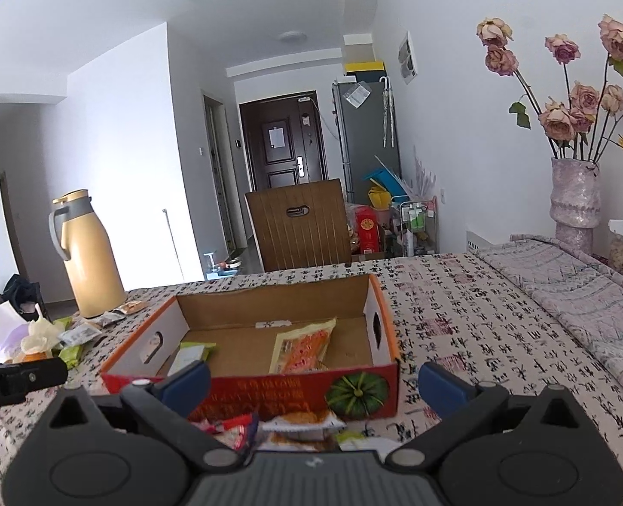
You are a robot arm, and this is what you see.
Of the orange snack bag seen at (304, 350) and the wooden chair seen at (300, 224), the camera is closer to the orange snack bag.
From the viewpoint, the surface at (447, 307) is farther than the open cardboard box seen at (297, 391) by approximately 206 mm.
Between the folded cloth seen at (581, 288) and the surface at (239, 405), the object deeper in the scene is the folded cloth seen at (581, 288).
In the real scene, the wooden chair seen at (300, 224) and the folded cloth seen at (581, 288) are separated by 1016 mm, point to point.
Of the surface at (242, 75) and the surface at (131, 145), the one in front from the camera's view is the surface at (131, 145).
